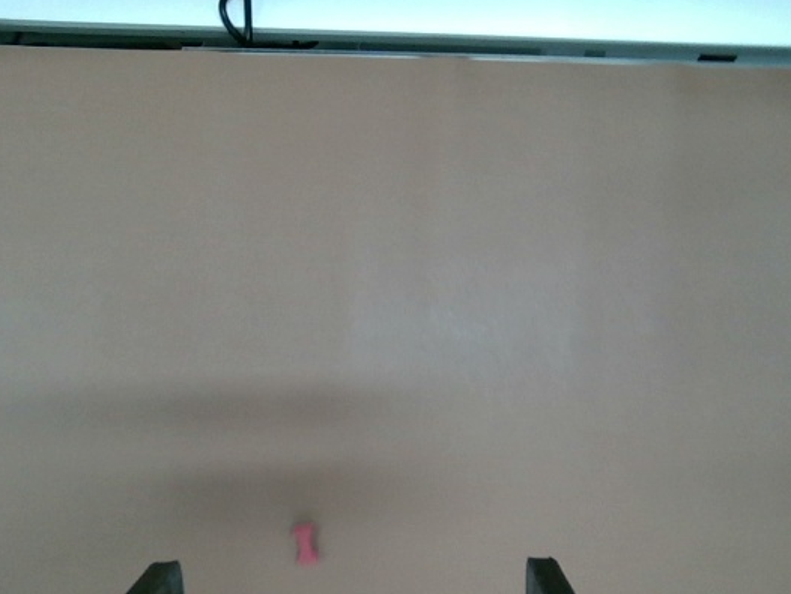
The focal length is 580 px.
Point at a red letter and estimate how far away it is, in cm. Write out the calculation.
Pixel: (306, 542)
Endpoints: (303, 521), (308, 565)
Size in pixels = sqrt((308 - 303)**2 + (565 - 521)**2) = 44 px
True size ~ 3.6 cm
Distance = focal length * true size / size in pixels = 580 * 3.6 / 44 = 47.5 cm
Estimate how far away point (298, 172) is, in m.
0.485
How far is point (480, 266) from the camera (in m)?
0.488
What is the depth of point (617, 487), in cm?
48.7
